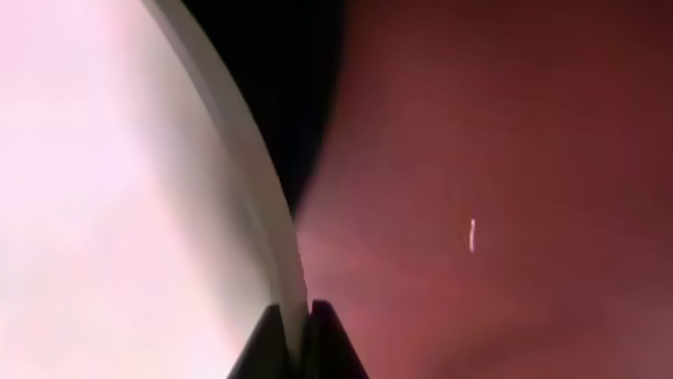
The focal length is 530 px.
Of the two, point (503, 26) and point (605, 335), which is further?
point (605, 335)

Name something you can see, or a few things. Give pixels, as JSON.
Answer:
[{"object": "plate", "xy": [20, 189]}]

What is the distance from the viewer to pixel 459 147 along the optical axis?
0.569 ft

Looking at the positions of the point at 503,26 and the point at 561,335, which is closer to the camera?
the point at 503,26

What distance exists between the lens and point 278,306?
0.293ft

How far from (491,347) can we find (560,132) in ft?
0.277

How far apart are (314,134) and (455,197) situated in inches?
2.06

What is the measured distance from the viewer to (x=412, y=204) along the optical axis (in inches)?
7.09

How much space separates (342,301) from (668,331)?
122 mm

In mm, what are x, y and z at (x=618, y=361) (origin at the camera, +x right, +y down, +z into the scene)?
(105, 64, 211)

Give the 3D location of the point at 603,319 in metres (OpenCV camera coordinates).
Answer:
(0.097, 0.047, 0.203)

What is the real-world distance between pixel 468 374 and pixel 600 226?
0.241ft

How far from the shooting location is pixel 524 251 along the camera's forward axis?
0.190 m

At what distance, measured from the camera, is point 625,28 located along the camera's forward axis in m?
0.163

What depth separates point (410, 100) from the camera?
0.543ft

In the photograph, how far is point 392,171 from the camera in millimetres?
175

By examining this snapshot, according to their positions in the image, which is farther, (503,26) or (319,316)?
(503,26)

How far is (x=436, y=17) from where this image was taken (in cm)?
15.6
